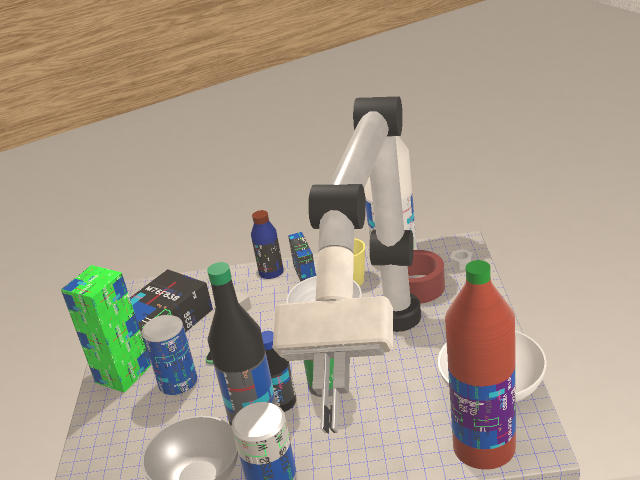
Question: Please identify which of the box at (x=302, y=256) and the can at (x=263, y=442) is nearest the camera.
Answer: can

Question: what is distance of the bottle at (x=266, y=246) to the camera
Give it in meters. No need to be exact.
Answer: 1.6

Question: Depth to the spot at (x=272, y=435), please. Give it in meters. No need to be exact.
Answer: 1.1

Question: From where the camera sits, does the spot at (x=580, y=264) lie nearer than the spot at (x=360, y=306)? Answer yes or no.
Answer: No.

